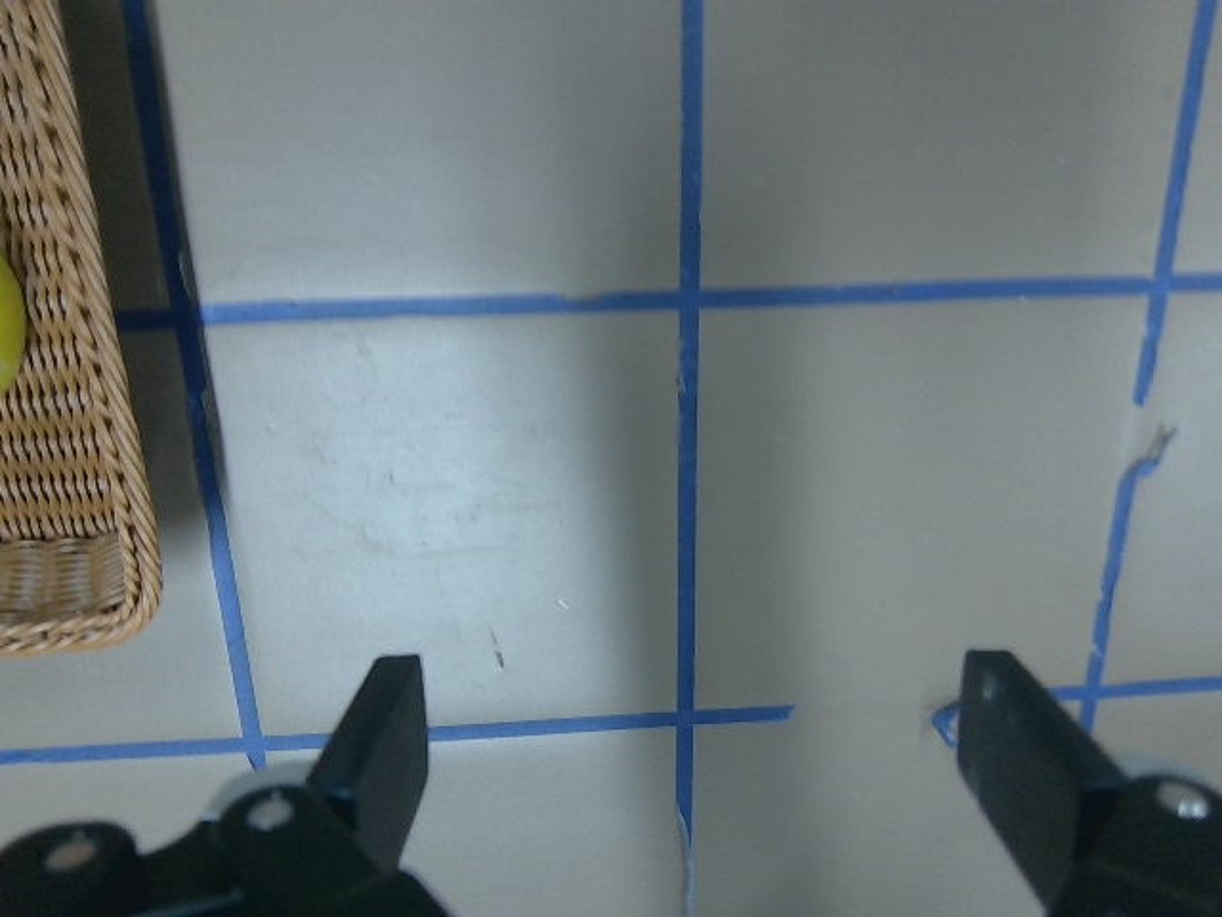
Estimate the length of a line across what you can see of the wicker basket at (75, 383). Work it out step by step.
Actual span ≈ 22.1 cm
Edge pixels: (81, 123), (81, 648)
Span in pixels = 648 − 123 = 525 px
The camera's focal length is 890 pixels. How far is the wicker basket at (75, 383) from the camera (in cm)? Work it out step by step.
Distance from the camera = focal length × actual span ÷ span in pixels = 890 × 22.1 ÷ 525 = 37.5 cm
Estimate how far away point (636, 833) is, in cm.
52.5
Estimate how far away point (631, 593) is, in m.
0.478
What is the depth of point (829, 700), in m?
0.508
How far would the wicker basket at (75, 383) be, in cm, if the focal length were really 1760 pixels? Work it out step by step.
Distance from the camera = focal length × actual span ÷ span in pixels = 1760 × 22.1 ÷ 525 = 74.1 cm
